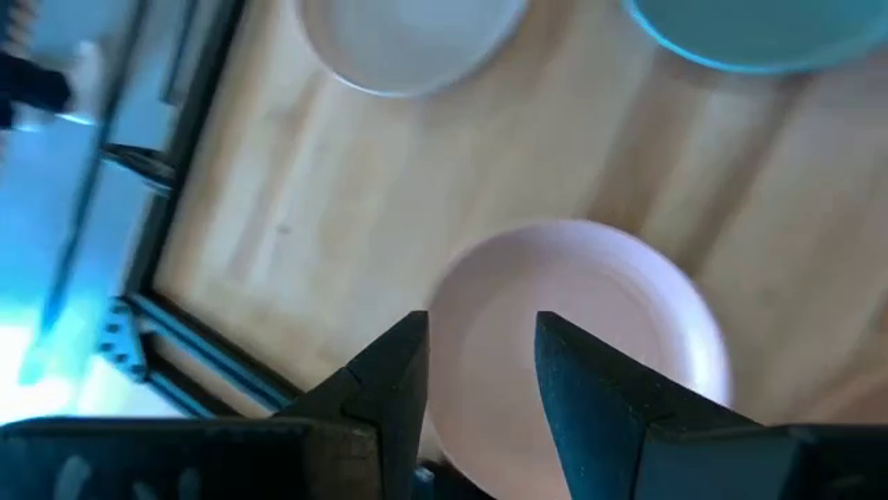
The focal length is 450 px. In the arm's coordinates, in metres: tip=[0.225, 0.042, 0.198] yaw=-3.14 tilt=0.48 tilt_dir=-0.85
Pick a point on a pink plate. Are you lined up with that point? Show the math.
Pink plate: pixel (572, 268)
Spot straight below the gripper: (561, 282)
Error right in the picture ≈ 0.007 m
Error up in the picture ≈ 0.010 m
Picture right, in the arm's axes = (cos(yaw), sin(yaw)) = (cos(-3.14), sin(-3.14)) = (-1.000, -0.002)
Picture up, in the arm's axes = (-sin(yaw), cos(yaw)) = (0.002, -1.000)
Move = error right × picture right + error up × picture up = 0.007 × (-1.000, -0.002) + 0.010 × (0.002, -1.000) = (-0.007, -0.010) m
Target = tip + move = (0.225, 0.042) + (-0.007, -0.010) = (0.218, 0.032) m
Distance to move = √((-0.007)² + (-0.010)²) = 0.012 m
Lined up (within 0.02 m)? 0.012 < 0.02, so yes
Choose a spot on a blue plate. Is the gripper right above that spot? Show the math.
Blue plate: pixel (763, 36)
Spot straight below the gripper: (561, 282)
Error right in the picture ≈ 0.117 m
Error up in the picture ≈ 0.146 m
Picture right, in the arm's axes = (cos(yaw), sin(yaw)) = (cos(-3.14), sin(-3.14)) = (-1.000, -0.002)
Picture up, in the arm's axes = (-sin(yaw), cos(yaw)) = (0.002, -1.000)
Move = error right × picture right + error up × picture up = 0.117 × (-1.000, -0.002) + 0.146 × (0.002, -1.000) = (-0.117, -0.146) m
Target = tip + move = (0.225, 0.042) + (-0.117, -0.146) = (0.108, -0.104) m
Distance to move = √((-0.117)² + (-0.146)²) = 0.187 m
Lined up (within 0.02 m)? 0.187 ≥ 0.02, so no
